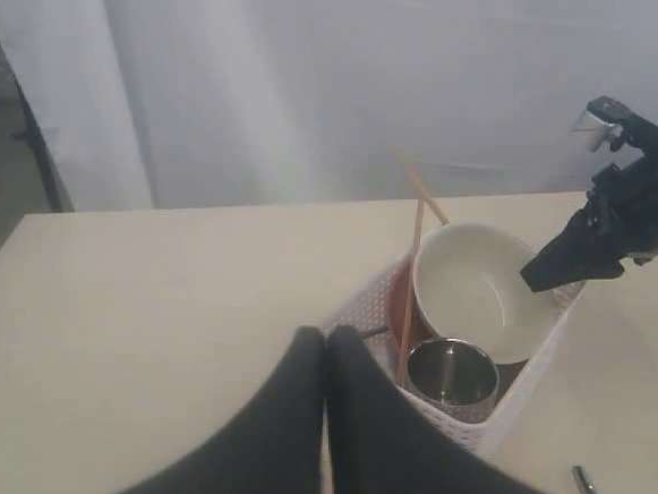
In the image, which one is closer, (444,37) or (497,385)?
(497,385)

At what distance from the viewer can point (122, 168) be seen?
0.94 meters

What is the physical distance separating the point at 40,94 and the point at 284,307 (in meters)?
0.59

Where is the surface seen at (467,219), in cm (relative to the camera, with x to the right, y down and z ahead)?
(18.3, -3.7, 73.8)

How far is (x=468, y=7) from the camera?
0.90m

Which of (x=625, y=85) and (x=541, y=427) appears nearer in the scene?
(x=541, y=427)

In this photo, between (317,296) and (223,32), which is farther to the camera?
(223,32)

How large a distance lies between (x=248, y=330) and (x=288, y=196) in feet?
1.71

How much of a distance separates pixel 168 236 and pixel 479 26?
0.61 m

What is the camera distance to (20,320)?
0.57m

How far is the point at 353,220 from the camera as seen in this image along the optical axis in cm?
73.5

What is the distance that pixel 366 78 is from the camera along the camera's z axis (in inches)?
37.55

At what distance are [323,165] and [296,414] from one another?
975mm

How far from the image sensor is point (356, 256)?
0.67m

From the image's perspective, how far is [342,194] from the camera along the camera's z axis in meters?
1.08

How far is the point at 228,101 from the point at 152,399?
22.06 inches

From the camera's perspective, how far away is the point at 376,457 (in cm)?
6.8

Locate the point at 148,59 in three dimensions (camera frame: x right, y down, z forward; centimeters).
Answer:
(-27.6, -28.8, 85.3)

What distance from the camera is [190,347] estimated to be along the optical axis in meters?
0.54

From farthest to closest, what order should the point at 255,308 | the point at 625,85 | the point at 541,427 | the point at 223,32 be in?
the point at 625,85 → the point at 223,32 → the point at 255,308 → the point at 541,427

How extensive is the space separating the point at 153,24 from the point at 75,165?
11.37 inches

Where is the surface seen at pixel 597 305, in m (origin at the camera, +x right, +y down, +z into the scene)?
(0.283, 0.061, 0.595)

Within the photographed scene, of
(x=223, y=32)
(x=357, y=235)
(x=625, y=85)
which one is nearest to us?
(x=357, y=235)
